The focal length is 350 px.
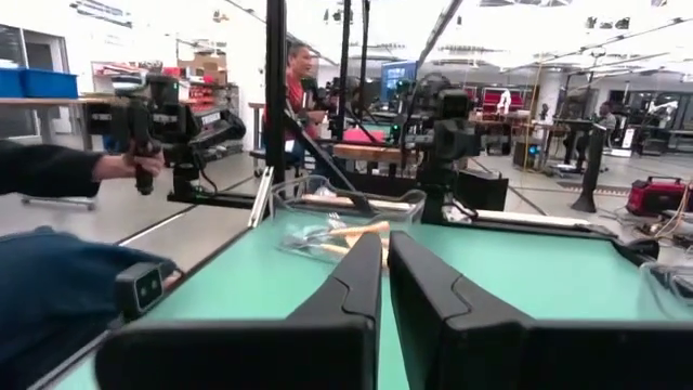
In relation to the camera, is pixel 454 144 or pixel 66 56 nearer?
pixel 454 144

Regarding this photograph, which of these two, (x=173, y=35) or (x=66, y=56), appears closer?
(x=66, y=56)

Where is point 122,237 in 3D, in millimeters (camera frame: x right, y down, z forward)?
(-1506, 278, 2346)

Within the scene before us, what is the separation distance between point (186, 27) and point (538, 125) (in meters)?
5.13

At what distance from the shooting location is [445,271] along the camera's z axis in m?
0.08

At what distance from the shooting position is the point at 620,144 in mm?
4882

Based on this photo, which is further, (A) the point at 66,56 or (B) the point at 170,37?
(B) the point at 170,37

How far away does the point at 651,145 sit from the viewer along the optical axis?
4.75 meters

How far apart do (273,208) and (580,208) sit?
441.8 centimetres

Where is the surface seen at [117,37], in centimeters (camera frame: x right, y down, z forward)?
(-309.5, -213.6, 469.4)

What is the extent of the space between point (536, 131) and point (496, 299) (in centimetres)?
574.2

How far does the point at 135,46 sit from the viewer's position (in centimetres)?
484.4

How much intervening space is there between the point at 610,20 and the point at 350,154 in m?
4.39

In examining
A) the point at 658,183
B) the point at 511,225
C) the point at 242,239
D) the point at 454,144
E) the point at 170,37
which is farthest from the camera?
the point at 170,37

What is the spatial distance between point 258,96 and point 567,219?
4930 millimetres

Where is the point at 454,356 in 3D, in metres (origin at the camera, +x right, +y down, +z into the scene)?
(0.018, 0.026, 0.058)

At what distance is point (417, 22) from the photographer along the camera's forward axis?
4510mm

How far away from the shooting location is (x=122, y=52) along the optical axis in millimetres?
4758

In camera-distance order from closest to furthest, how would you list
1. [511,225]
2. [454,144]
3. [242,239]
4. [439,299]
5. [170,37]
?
[439,299] → [454,144] → [242,239] → [511,225] → [170,37]

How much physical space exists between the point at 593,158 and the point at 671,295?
4.47 m

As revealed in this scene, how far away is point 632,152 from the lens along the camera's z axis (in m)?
4.79

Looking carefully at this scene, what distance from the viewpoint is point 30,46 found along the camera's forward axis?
13.592 ft

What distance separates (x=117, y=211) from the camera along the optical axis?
284.5cm
